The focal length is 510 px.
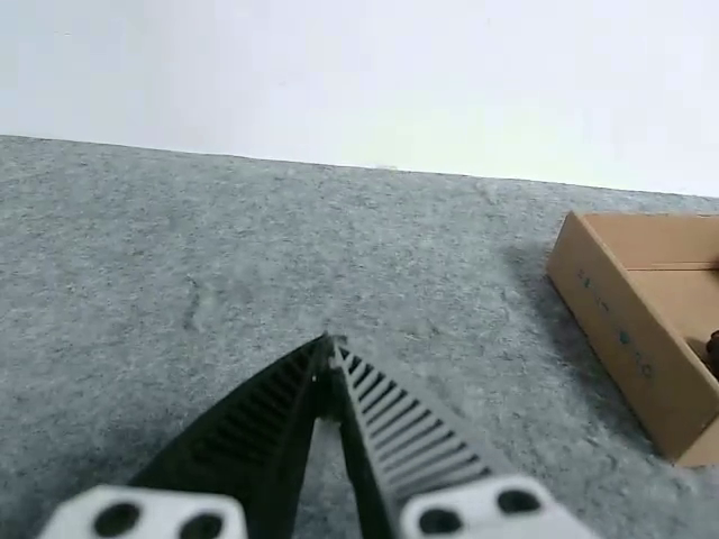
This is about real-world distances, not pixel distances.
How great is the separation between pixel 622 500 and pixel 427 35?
0.339 m

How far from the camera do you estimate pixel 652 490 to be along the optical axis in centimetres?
22.5

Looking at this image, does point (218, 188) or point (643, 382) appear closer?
point (643, 382)

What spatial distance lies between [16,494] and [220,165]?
30.1cm

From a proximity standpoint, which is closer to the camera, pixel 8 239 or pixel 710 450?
pixel 710 450

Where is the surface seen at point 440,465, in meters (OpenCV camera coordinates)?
(0.014, 0.033, 0.086)

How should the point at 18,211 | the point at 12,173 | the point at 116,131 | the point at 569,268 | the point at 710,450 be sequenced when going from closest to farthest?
the point at 710,450
the point at 569,268
the point at 18,211
the point at 12,173
the point at 116,131

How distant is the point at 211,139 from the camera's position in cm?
45.1

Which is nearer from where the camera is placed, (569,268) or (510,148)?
(569,268)

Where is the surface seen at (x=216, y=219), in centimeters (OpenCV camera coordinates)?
(-10.6, -3.8, 37.4)

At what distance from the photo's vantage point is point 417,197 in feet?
1.398

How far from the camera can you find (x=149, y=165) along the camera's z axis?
1.408ft

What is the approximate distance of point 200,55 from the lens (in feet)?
1.342

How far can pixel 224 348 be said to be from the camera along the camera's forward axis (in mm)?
272

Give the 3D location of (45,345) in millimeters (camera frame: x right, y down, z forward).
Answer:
(-164, 39, 264)

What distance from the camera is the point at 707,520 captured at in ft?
0.706

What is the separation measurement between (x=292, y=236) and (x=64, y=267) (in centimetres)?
14.5

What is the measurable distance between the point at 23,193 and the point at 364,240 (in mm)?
259

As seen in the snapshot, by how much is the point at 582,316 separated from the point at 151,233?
288 mm

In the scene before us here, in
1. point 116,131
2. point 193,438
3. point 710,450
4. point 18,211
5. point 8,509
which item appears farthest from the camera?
point 116,131

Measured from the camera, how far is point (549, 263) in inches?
13.66

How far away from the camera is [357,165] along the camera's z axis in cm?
46.3

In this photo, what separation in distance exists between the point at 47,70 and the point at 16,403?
12.15 inches
